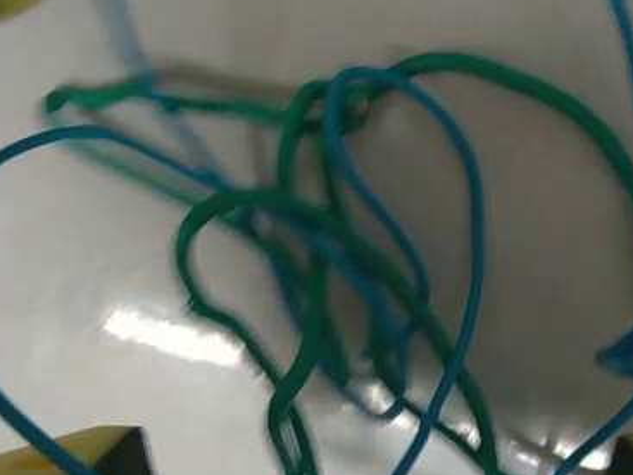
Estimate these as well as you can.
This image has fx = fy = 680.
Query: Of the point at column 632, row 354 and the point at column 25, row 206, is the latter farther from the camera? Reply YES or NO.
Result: YES
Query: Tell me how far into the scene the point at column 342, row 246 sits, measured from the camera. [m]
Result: 0.118 m
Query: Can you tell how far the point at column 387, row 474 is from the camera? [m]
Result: 0.125 m
